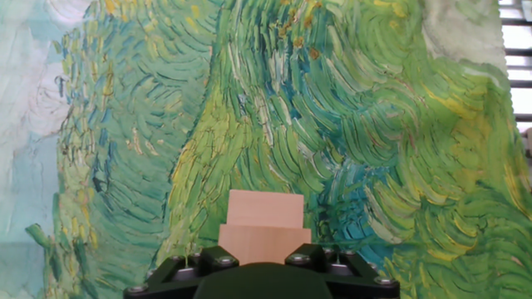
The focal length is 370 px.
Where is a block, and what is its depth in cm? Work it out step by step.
Pixel: (259, 208)
Endpoints: (227, 207), (303, 211)
Span in pixels = √((303 - 227)² + (211 - 207)²) = 76 px
Real span ≈ 6.0 cm
Distance from the camera = focal length × real span / span in pixels = 370 × 6.0 / 76 = 29.2 cm
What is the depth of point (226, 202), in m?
0.35
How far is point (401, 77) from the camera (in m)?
0.40
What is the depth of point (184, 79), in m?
0.38
